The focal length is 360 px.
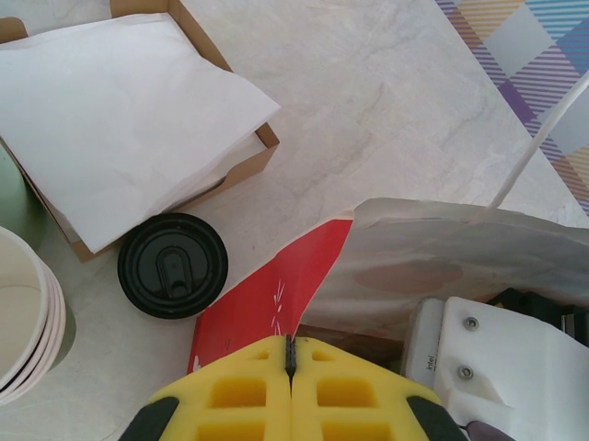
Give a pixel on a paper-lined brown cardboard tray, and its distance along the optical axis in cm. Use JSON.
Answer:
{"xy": [264, 148], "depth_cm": 37.8}

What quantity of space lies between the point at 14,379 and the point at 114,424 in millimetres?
152

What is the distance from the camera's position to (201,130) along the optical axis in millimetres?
319

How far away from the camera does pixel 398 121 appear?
51.0 centimetres

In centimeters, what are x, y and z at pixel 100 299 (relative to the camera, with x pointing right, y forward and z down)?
(-16.2, 30.9, 6.8)

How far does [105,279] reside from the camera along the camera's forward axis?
0.316 meters

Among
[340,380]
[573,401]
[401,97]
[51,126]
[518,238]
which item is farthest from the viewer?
[401,97]

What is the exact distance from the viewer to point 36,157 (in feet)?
0.937

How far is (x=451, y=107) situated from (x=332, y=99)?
8.38 inches

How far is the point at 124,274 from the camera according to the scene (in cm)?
30.1

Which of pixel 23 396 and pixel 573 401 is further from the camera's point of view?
pixel 23 396

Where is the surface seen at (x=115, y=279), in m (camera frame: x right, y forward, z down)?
(-0.154, 0.318, 0.051)

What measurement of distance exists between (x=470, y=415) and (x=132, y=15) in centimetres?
44.0

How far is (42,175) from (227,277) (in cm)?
17.7

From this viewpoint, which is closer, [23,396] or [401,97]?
[23,396]

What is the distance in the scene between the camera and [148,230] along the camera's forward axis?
308mm

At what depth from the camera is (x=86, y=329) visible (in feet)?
0.979

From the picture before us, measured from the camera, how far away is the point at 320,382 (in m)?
0.070
